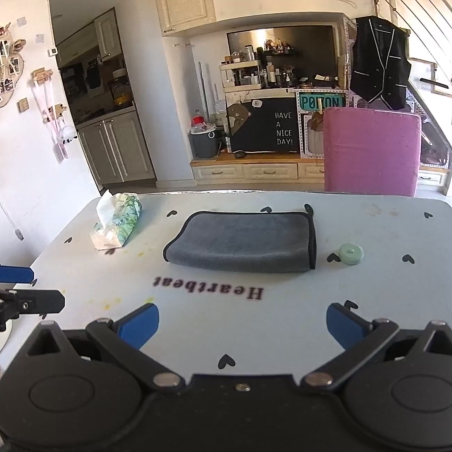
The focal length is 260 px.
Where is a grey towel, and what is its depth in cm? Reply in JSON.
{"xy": [278, 242], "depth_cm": 51.3}
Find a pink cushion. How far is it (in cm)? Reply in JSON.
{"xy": [371, 148], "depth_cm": 159.3}
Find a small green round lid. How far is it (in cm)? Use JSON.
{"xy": [352, 253], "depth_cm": 45.9}
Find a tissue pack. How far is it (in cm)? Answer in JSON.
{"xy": [118, 211], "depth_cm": 61.3}
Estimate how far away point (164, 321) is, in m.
0.411
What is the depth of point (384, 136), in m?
1.524
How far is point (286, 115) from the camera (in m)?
1.883
